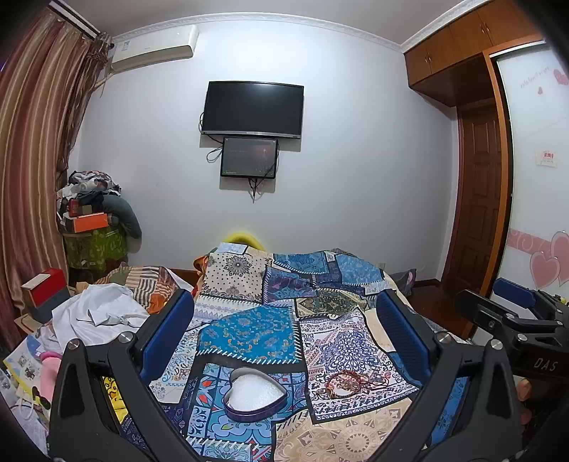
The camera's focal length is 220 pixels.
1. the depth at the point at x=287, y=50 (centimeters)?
137.5
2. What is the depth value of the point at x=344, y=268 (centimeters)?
94.6
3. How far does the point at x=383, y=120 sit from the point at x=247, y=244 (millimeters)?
1552
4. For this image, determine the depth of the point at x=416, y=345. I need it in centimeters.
6.6
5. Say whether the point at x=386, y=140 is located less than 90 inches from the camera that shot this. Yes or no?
Yes
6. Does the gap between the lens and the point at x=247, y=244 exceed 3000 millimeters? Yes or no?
No
